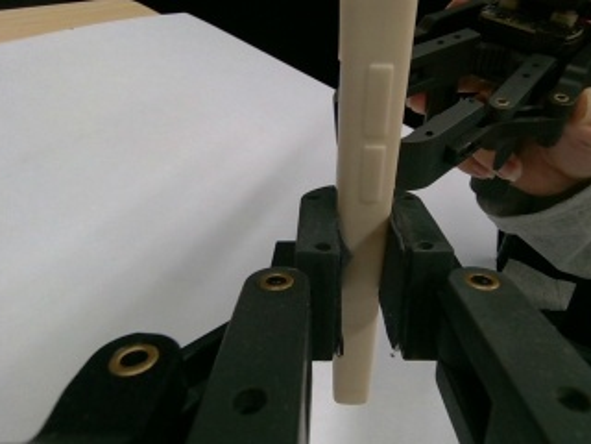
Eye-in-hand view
Is the case @ (366, 185) less than 0.05 m from the camera? Reply YES or NO.
=> NO
Which is nearest the camera out of the spot at pixel (292, 84) and the spot at pixel (250, 161)? Reply in plain English.
=> The spot at pixel (250, 161) is nearer.
How far does the camera sit from the spot at pixel (505, 204)? Report lengths in metres. Reply in plain English.
=> Somewhere near 0.256 m.
Going by depth from the camera, is the spot at pixel (385, 119) the nearer one relative to the spot at pixel (141, 171)? Reply YES or NO.
=> YES
How far apart are the case @ (366, 185) and the spot at pixel (241, 222) in real space, point to point? Report lengths in metres. Reply in plain English.
=> They're about 0.231 m apart.
If you stretched a string from the spot at pixel (292, 84) straight to the spot at pixel (385, 119), how long would it be? Report lengths in metres. Reply in plain English.
=> Best guess: 0.471 m.
What's the range from the camera to the spot at pixel (104, 113)? Report lengths in metres. Reply in plain English.
=> Somewhere near 0.358 m.
